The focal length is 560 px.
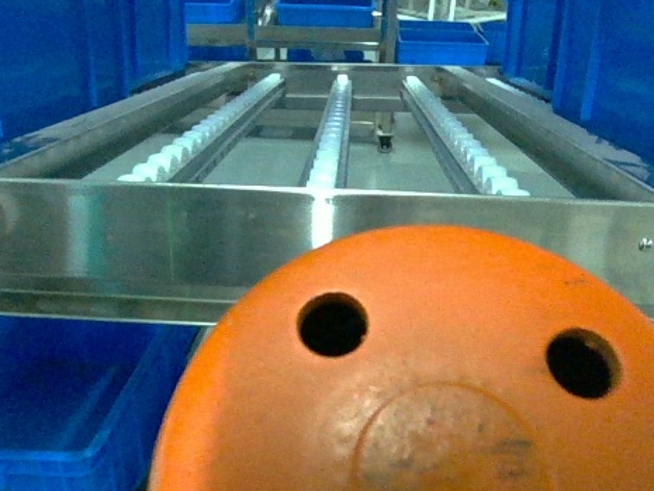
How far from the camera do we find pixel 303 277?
78 mm

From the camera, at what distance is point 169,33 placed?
1065mm

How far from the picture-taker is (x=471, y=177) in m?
0.529

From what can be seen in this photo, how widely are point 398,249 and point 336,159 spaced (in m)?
0.467

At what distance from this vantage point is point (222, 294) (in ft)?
1.227

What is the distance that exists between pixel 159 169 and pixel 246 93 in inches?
18.63

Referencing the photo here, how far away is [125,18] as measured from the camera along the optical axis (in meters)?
0.863

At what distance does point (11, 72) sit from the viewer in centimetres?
50.4

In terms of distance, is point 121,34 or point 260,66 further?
point 260,66

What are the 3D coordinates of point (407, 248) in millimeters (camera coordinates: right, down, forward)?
(11, 0, 80)

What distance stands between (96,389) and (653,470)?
1.145 metres

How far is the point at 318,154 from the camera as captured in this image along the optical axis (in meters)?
0.550

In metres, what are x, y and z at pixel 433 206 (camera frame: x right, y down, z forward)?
(0.063, -0.023, 0.335)

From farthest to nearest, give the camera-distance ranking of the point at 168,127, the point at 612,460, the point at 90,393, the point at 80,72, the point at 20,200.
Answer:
1. the point at 90,393
2. the point at 168,127
3. the point at 80,72
4. the point at 20,200
5. the point at 612,460

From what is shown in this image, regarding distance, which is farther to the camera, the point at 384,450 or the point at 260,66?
the point at 260,66

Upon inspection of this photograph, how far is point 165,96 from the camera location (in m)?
0.733

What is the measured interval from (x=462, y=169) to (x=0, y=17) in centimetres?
44.0
